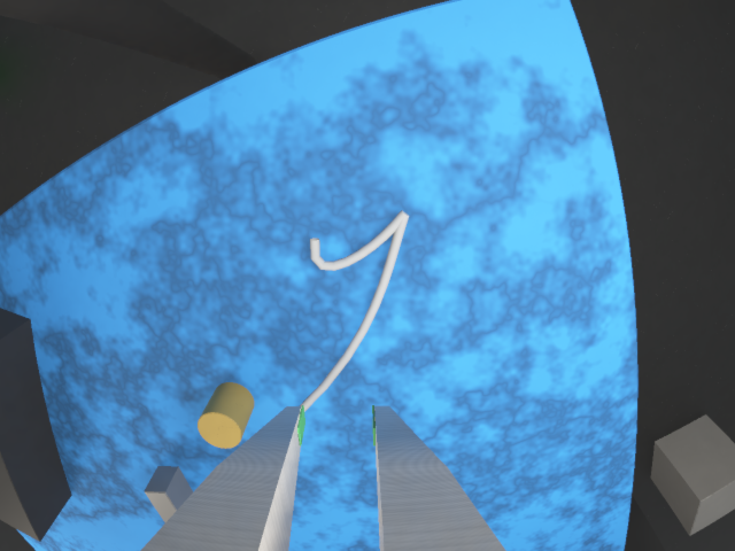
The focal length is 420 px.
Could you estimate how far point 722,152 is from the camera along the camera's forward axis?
3.433ft

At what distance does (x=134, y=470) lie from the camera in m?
0.306

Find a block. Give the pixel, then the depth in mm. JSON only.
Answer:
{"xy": [168, 490], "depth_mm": 275}

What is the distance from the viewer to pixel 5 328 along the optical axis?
0.778 ft

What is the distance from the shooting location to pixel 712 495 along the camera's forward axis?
104.9cm

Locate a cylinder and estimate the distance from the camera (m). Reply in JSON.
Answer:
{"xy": [226, 416], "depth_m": 0.239}

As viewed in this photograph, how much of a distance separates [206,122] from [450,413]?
244 mm

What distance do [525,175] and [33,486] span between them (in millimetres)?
461

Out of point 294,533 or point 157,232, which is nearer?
point 157,232

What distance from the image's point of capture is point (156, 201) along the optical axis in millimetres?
234

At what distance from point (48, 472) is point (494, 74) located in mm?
479

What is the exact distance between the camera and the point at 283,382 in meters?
0.272

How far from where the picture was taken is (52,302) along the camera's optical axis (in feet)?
0.841

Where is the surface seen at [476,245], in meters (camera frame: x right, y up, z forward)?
(0.063, 0.018, 0.241)

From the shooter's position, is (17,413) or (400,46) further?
(17,413)

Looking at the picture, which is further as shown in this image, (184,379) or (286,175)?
(184,379)

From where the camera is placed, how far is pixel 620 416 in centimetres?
28.4

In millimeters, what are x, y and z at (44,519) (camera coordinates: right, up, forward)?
(-307, -231, 271)

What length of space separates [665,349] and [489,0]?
61.36 inches
